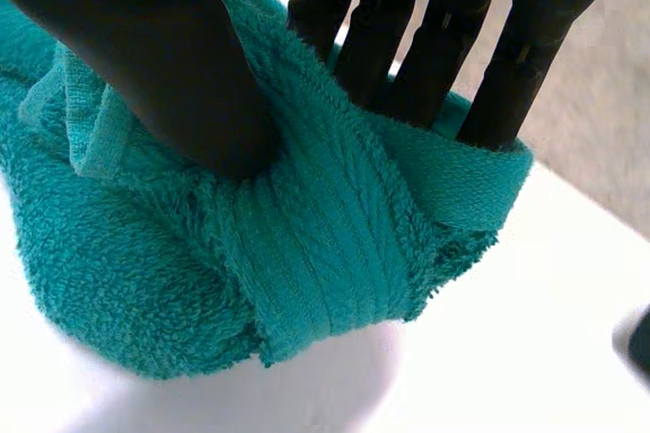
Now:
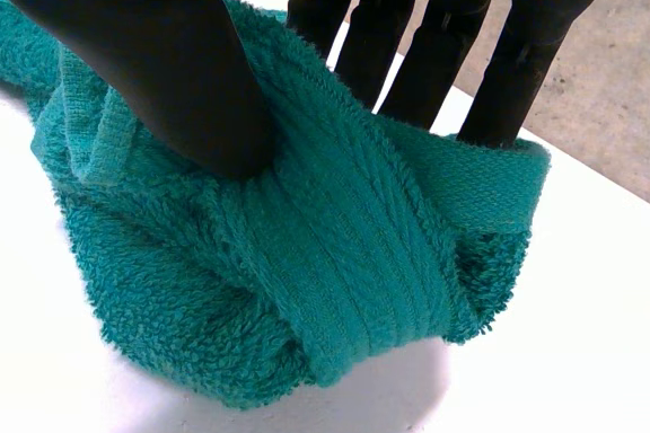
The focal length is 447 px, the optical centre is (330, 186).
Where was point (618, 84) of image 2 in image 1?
[571, 83]
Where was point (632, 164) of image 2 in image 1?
[578, 161]
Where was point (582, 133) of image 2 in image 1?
[534, 129]
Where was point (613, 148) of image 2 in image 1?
[561, 145]
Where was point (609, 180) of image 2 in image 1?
[556, 176]
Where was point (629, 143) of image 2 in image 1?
[576, 141]
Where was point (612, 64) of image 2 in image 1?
[566, 64]
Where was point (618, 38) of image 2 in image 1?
[573, 39]
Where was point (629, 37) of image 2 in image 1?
[583, 39]
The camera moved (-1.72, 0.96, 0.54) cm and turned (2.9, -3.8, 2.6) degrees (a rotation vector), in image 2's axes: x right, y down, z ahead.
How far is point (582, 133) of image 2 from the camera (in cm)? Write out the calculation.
Same point in image 1: (534, 129)
Lens distortion: small
Without the rotation = (534, 129) rotated by (-2.9, 3.8, -2.6) degrees = (567, 140)
Parallax in x = 567 - 582 = -15 px
Pixels from centre = 567 - 330 = 237 px
Depth = (focal length × move right - pixels from centre × move ahead) / parallax = (447 × (-1.72) - 237 × 0.54) / (-15) = (-768.84 - 127.98) / (-15) = -896.82 / (-15) = 59.8 cm
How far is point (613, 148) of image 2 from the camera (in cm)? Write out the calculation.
Same point in image 1: (561, 145)
Lens distortion: small
Without the rotation = (561, 145) rotated by (-2.9, 3.8, -2.6) degrees = (597, 155)
Parallax in x = 597 - 613 = -16 px
Pixels from centre = 597 - 330 = 267 px
Depth = (focal length × move right - pixels from centre × move ahead) / parallax = (447 × (-1.72) - 267 × 0.54) / (-16) = (-768.84 - 144.18) / (-16) = -913.02 / (-16) = 57.1 cm
